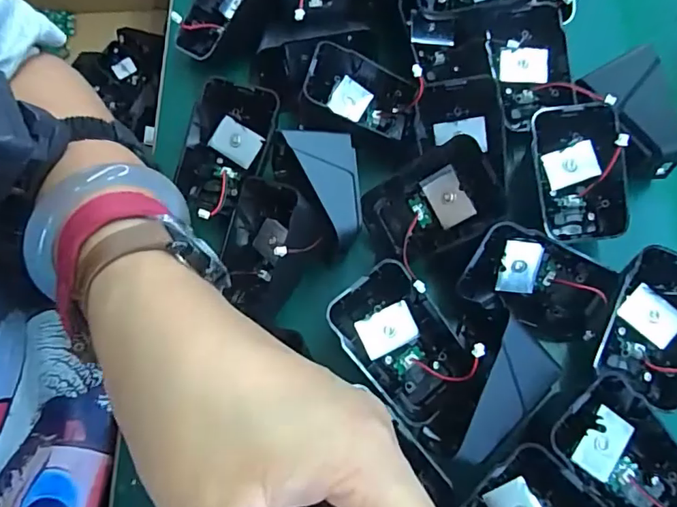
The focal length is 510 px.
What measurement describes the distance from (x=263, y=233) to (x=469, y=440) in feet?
0.461

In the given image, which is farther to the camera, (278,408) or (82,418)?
(82,418)

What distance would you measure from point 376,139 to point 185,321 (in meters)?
0.160

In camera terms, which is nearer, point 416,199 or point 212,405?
point 212,405

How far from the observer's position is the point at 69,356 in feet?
0.794

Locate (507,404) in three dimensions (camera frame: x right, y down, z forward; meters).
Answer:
(0.071, 0.064, 0.215)

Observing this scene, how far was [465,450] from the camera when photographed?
0.679ft

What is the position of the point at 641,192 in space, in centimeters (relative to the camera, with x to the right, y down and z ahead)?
(17.8, -3.6, 29.8)

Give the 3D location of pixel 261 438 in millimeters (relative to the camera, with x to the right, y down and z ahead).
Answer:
(-21, 49, 137)

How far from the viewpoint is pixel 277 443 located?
13.7 cm

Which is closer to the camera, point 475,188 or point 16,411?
point 16,411

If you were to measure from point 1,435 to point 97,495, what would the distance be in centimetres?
7.4

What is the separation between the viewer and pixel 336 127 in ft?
0.877

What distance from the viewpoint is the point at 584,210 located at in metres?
0.270

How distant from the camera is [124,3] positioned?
0.734m

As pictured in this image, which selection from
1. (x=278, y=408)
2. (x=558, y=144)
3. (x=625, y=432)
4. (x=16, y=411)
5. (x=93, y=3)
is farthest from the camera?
(x=93, y=3)

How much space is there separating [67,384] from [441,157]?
0.678ft

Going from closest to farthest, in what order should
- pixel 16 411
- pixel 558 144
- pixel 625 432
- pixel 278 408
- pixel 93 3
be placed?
pixel 278 408
pixel 16 411
pixel 625 432
pixel 558 144
pixel 93 3

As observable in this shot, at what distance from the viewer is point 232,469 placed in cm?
13.5

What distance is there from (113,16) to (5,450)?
72.9 centimetres

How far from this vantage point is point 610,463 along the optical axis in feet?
0.727

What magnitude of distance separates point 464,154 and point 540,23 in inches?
4.55

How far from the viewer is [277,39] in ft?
0.910
